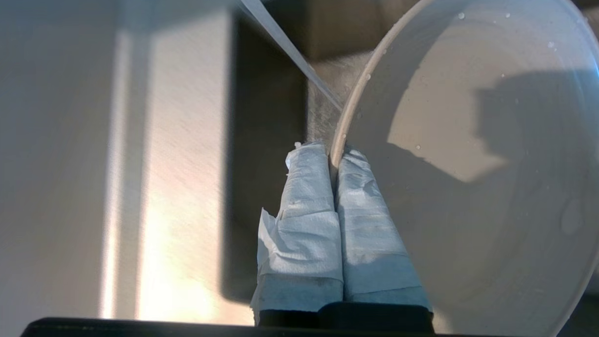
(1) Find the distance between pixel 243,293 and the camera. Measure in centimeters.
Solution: about 41.9 cm
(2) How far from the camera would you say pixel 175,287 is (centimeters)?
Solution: about 42.5 cm
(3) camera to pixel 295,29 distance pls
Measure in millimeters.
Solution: about 509 mm
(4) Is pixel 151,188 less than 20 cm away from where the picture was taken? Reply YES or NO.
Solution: NO
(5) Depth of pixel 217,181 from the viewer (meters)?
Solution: about 0.423 m
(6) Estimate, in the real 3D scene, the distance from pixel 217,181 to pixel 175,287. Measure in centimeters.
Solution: about 15.7 cm
